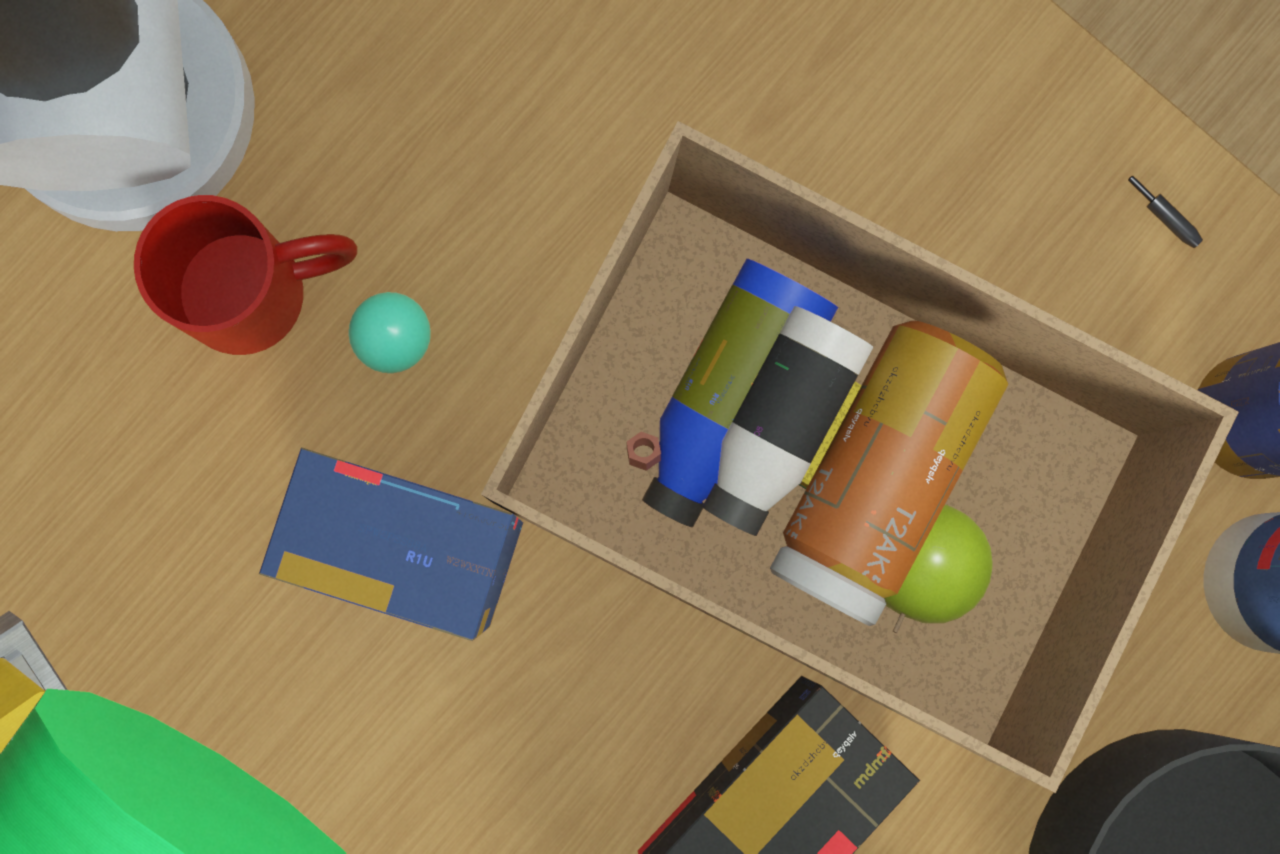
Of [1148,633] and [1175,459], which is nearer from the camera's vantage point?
[1175,459]

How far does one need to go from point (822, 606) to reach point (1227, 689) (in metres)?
0.226

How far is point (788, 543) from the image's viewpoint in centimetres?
77.7

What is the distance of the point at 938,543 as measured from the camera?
2.616 ft

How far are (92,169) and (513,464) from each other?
249 mm

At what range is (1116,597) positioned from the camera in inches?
30.80

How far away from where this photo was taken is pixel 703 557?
86.5 cm

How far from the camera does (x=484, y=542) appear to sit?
0.707 metres

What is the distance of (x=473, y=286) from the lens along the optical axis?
0.875 metres

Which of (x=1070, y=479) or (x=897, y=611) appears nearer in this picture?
(x=897, y=611)

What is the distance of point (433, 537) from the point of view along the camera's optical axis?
0.706m

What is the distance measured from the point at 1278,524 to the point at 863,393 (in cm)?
23.1

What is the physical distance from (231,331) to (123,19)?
15.7 centimetres

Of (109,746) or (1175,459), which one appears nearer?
(109,746)

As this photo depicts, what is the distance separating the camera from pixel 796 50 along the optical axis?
0.894 metres

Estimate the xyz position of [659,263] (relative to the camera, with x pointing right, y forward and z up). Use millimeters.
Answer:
(11, 877, 89)

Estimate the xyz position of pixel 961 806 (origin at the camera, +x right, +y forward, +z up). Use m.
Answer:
(0.172, 0.863, -0.203)
